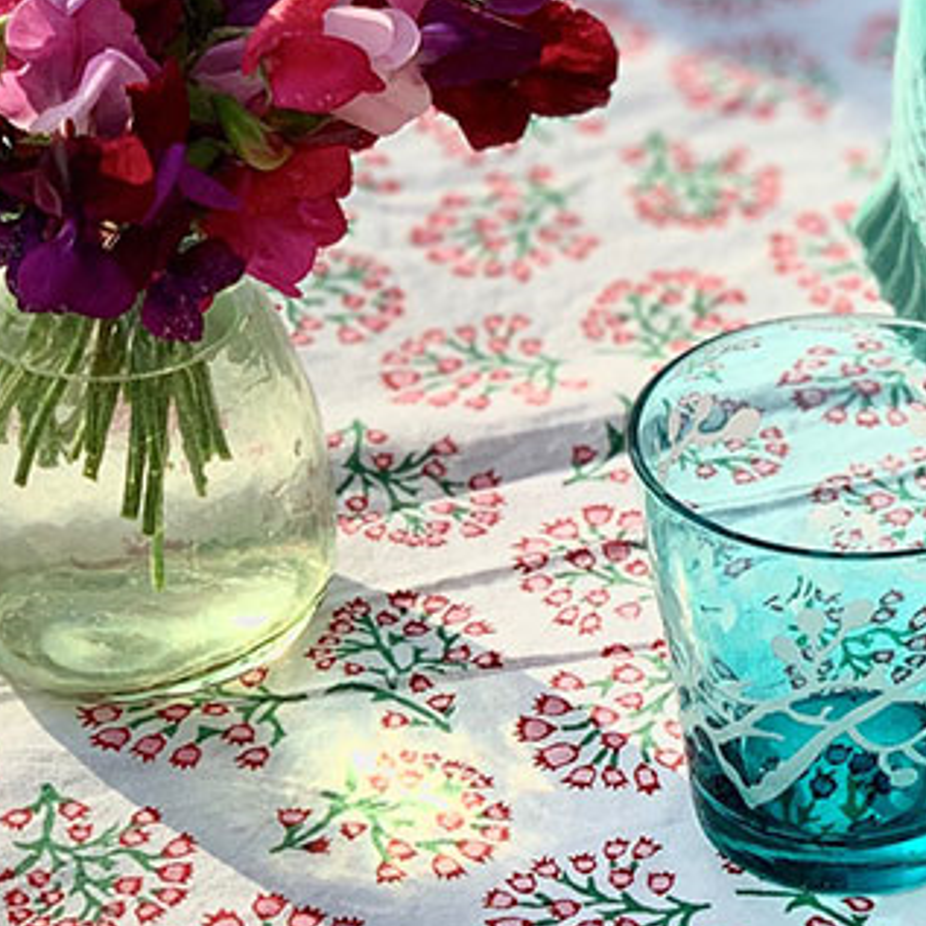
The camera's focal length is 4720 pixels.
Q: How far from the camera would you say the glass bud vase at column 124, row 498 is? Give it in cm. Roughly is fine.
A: 90
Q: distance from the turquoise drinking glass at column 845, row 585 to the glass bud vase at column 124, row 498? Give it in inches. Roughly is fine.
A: 6
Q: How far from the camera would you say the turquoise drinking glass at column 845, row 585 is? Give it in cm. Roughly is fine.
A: 85
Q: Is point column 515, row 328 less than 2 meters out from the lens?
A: Yes.
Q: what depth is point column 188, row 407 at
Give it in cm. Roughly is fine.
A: 90
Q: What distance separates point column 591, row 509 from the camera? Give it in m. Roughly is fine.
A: 0.99
